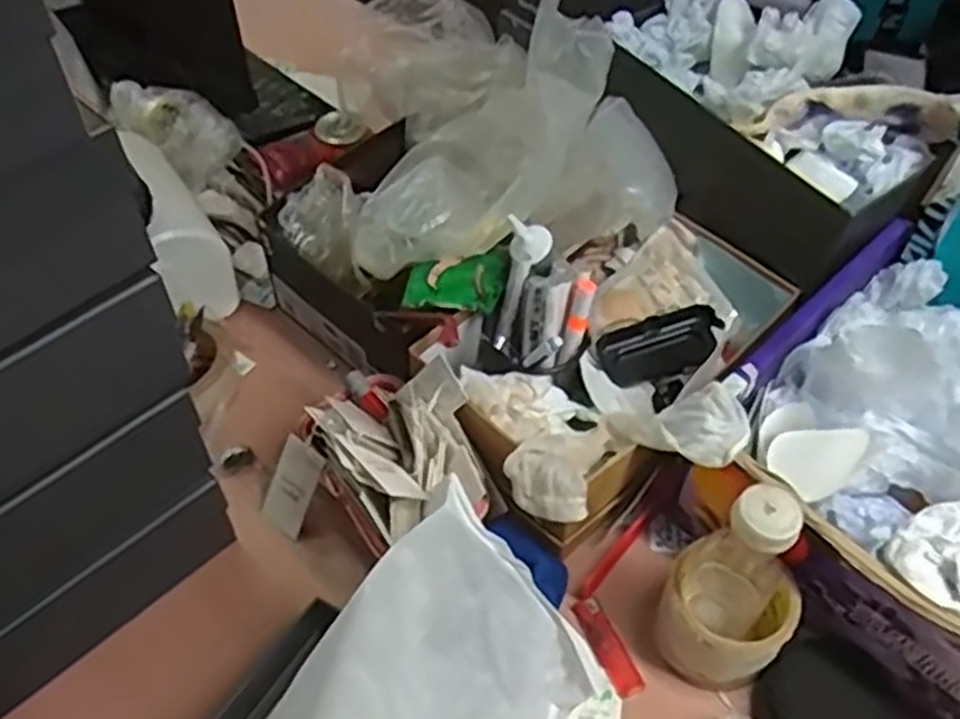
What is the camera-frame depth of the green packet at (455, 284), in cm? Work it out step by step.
Edge pixels: (406, 281), (506, 281)
Actual size parallel to the image plane ~ 8.4 cm
Size in the image = 506 - 406 = 100 px
Focal length ~ 850 px
Depth = focal length * actual size / size in the image = 850 * 8.4 / 100 = 71.4 cm
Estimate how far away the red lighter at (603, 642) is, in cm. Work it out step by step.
Edge pixels: (578, 599), (632, 695)
Actual size parallel to the image plane ~ 8.4 cm
Size in the image = sqrt((632 - 578)**2 + (695 - 599)**2) = 110 px
Depth = focal length * actual size / size in the image = 850 * 8.4 / 110 = 64.9 cm
